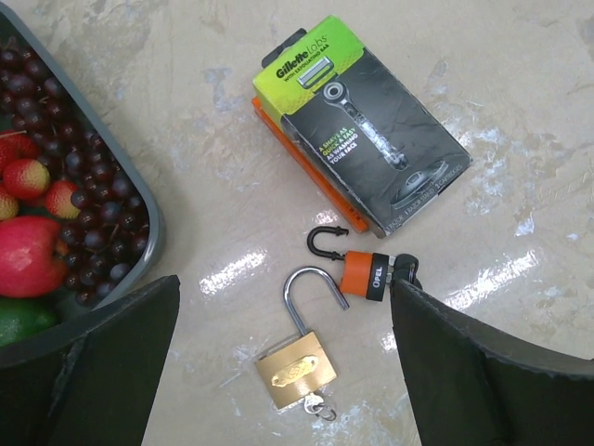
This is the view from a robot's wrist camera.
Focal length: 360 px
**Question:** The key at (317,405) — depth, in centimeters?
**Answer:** 35.4 cm.

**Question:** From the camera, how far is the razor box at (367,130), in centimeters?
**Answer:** Close to 30.8 cm.

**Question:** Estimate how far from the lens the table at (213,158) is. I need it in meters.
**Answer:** It's about 0.391 m away.

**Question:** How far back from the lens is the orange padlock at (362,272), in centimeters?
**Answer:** 34.6 cm.

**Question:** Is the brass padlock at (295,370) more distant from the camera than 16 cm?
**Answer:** Yes

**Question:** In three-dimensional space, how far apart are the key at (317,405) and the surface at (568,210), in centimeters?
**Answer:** The distance is about 32.1 cm.

